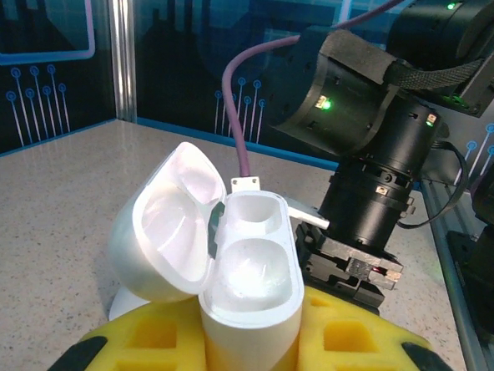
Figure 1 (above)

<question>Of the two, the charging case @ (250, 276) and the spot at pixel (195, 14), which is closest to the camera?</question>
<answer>charging case @ (250, 276)</answer>
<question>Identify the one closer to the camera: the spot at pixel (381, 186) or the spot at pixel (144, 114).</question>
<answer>spot at pixel (381, 186)</answer>
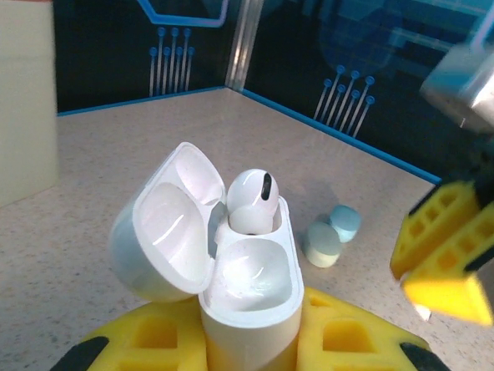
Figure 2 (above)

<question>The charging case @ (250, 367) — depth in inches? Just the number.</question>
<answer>2.4</answer>
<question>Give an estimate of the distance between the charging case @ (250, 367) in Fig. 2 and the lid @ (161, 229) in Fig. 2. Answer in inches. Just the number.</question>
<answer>1.2</answer>
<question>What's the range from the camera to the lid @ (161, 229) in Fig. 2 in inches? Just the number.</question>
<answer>2.5</answer>
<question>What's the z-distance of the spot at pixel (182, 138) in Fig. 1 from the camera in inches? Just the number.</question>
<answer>28.9</answer>
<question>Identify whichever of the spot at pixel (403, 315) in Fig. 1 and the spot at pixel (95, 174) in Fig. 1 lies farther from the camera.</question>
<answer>spot at pixel (95, 174) in Fig. 1</answer>
